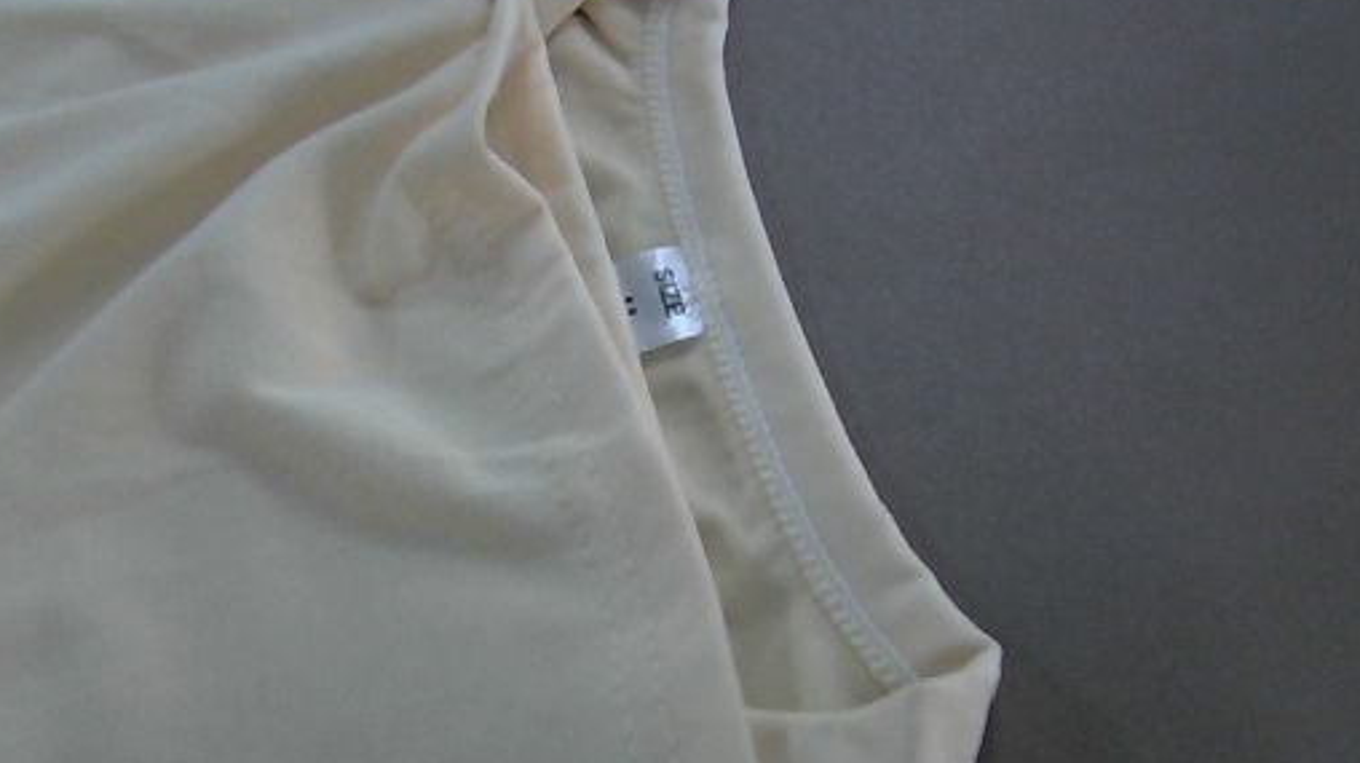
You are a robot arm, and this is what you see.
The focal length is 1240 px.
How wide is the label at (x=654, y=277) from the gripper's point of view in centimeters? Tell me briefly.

Something like 1.2cm.

